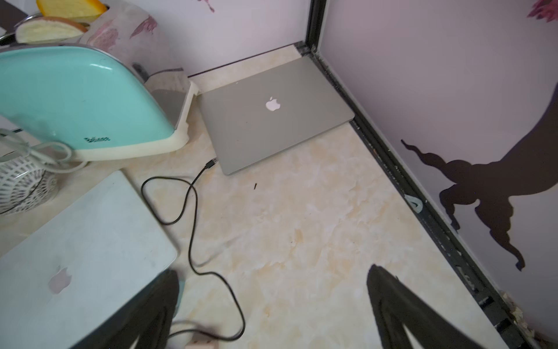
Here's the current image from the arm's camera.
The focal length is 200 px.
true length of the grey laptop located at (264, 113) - 0.315 m.
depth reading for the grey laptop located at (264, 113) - 0.454 m.
